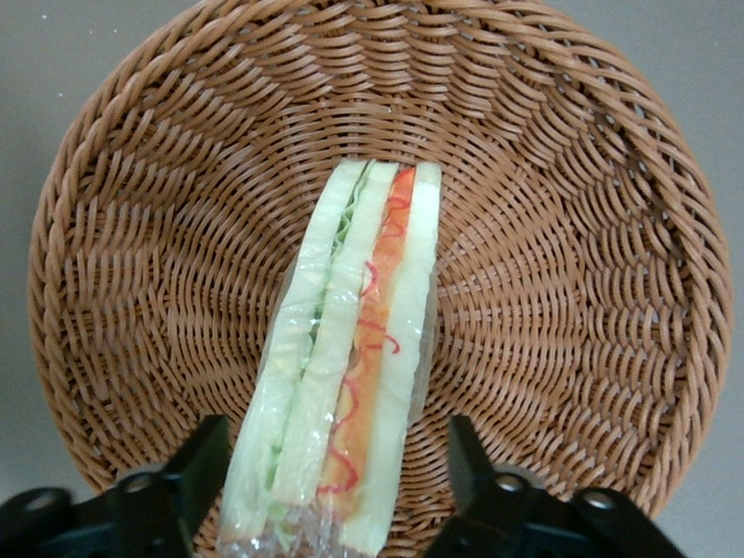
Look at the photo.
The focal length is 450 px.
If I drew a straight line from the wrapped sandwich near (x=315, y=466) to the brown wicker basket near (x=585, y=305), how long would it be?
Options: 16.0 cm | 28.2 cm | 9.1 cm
16.0 cm
